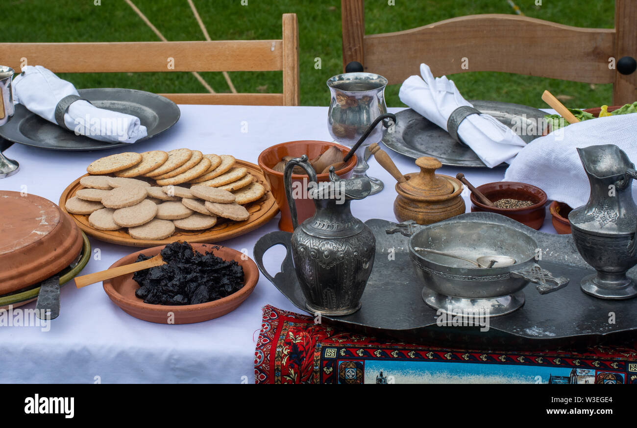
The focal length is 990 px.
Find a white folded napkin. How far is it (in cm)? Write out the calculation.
Pixel: (78, 112)
Opposite edges: (14, 78), (137, 139)
Size in pixels = sqrt((137 - 14)^2 + (139 - 78)^2) = 137 px
Real size ≈ 23.1 cm
Depth = focal length * real size / size in pixels = 990 * 23.1 / 137 = 166.9 cm
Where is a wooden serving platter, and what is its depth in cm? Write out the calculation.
Pixel: (207, 235)
Opposite edges: (79, 226), (278, 211)
Size in pixels = sqrt((278 - 79)^2 + (226 - 211)^2) = 200 px
Real size ≈ 26.6 cm
Depth = focal length * real size / size in pixels = 990 * 26.6 / 200 = 131.7 cm
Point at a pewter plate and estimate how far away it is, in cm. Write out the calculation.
Pixel: (445, 146)
Opposite edges: (385, 144), (543, 118)
Size in pixels = sqrt((543 - 385)^2 + (144 - 118)^2) = 160 px
Real size ≈ 26.5 cm
Depth = focal length * real size / size in pixels = 990 * 26.5 / 160 = 164.0 cm
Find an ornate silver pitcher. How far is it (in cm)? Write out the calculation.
Pixel: (330, 243)
Opposite edges: (306, 156), (339, 314)
Size in pixels = sqrt((339 - 306)^2 + (314 - 156)^2) = 161 px
Real size ≈ 17.8 cm
Depth = focal length * real size / size in pixels = 990 * 17.8 / 161 = 109.5 cm
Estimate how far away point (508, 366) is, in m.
1.078
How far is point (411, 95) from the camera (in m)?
1.684
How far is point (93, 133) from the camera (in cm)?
161.8
